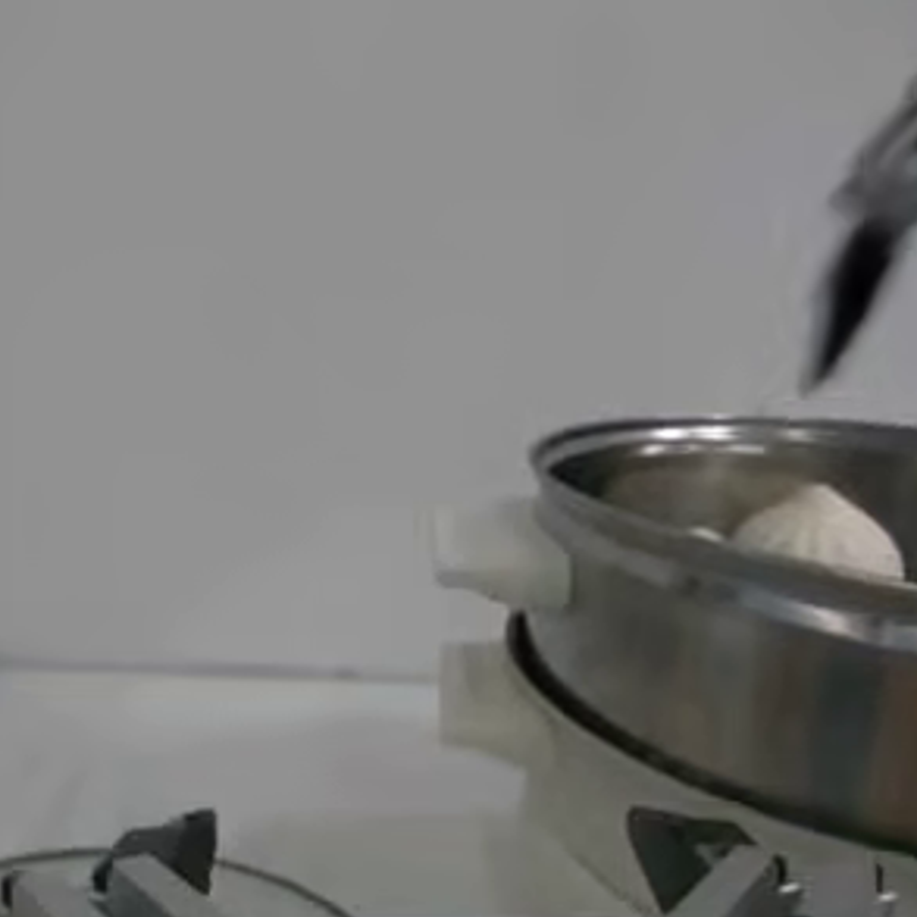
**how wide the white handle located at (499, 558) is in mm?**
44

